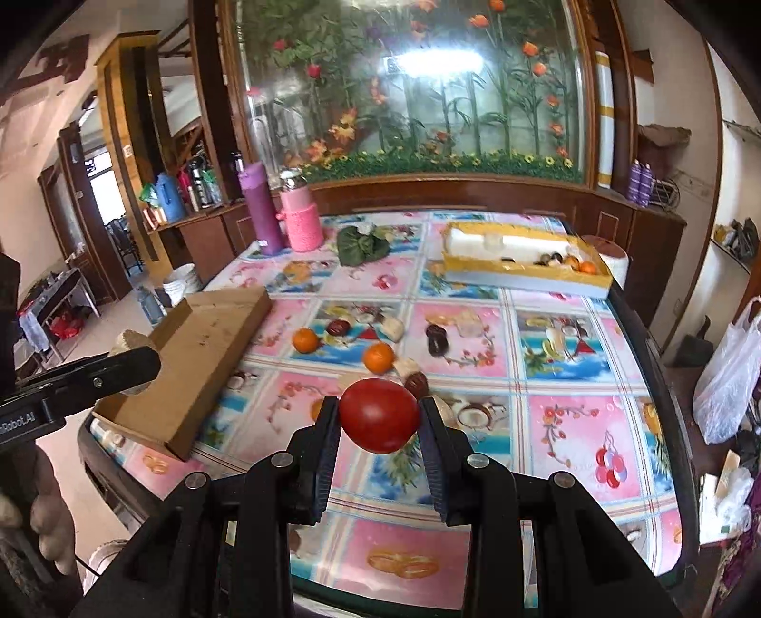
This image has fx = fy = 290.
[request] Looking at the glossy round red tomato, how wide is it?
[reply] 0.030 metres.
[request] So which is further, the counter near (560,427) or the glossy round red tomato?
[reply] The counter.
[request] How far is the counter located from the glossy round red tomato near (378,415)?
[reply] 0.241 metres.
